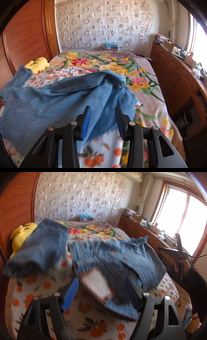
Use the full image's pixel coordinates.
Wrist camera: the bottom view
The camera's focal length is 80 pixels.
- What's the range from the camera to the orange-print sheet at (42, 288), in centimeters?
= 15.2
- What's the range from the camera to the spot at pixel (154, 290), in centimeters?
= 24.3
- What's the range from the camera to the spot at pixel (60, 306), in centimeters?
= 5.6
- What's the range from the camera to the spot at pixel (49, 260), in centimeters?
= 16.4
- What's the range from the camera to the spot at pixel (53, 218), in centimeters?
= 152.7
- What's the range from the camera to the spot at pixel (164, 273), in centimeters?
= 23.5
